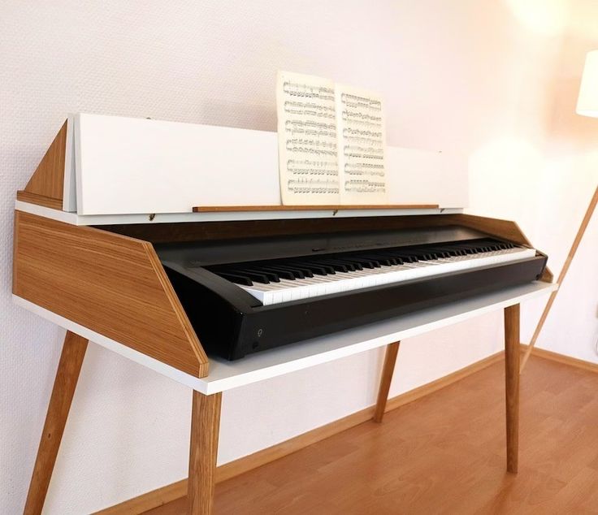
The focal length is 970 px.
**Sanity check: how long is the sheet music seen at column 307, row 140 really (centimetres)? Round it.**
32 cm.

